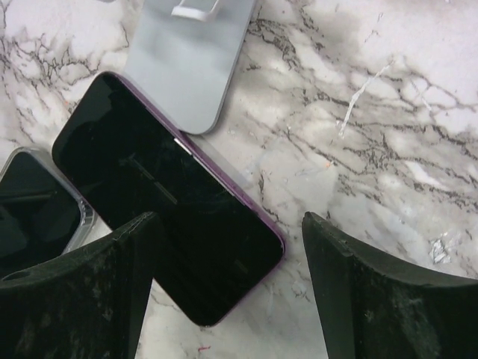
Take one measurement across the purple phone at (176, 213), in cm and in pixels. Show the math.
True size ≈ 14.6 cm
Opposite edges: (75, 109), (250, 289)
Size in pixels = √((250 - 75)² + (289 - 109)²) = 251 px
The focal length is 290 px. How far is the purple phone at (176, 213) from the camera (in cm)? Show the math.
Distance from the camera = focal length · true size / size in pixels = 290 · 14.6 / 251 = 16.9 cm
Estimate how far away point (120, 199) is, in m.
0.167
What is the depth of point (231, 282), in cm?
15.2
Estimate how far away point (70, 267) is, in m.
0.079
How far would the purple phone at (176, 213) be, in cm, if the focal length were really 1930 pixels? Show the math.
Distance from the camera = focal length · true size / size in pixels = 1930 · 14.6 / 251 = 112.3 cm
